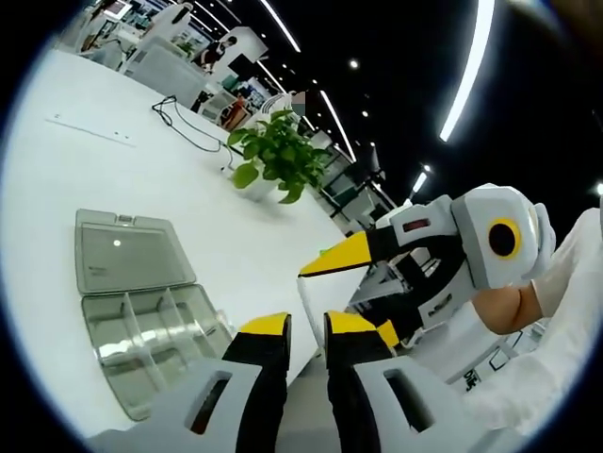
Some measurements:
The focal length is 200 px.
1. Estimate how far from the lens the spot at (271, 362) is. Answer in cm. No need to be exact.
6 cm
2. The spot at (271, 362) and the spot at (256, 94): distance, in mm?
5765 mm
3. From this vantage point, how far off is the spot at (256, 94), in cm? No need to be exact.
440 cm
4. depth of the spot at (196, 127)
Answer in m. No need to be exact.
0.70 m
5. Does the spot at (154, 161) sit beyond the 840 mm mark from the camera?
No
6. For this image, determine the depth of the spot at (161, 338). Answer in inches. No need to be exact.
6 in
